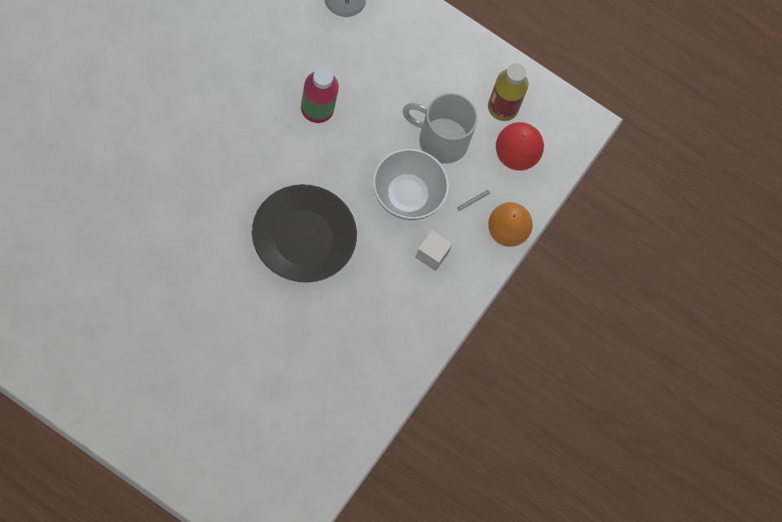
Measured from the camera, the plate near (304, 233) is 10.2 feet away.
The scene depth at the block near (433, 250) is 10.1 feet.
From the viewpoint of this photo, the bottle near (319, 95) is 10.2 feet away.
The mug near (445, 126) sits 10.5 feet from the camera.
From where the picture was taken, the spot at (426, 241) is about 10.1 feet away.
Relative to the camera, the spot at (689, 36) sits at a depth of 14.4 feet.
The bottle near (319, 95) and the plate near (304, 233) are 0.7 feet apart.
